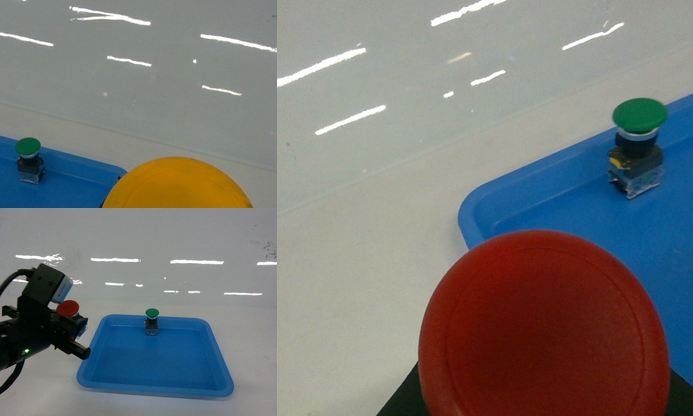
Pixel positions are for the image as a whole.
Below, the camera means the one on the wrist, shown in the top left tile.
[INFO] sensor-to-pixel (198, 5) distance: 0.56 meters
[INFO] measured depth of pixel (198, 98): 0.59 meters
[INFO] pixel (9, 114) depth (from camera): 0.61 meters
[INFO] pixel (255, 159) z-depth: 0.59 meters
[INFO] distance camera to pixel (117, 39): 0.59 meters
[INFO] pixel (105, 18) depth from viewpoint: 0.59 meters
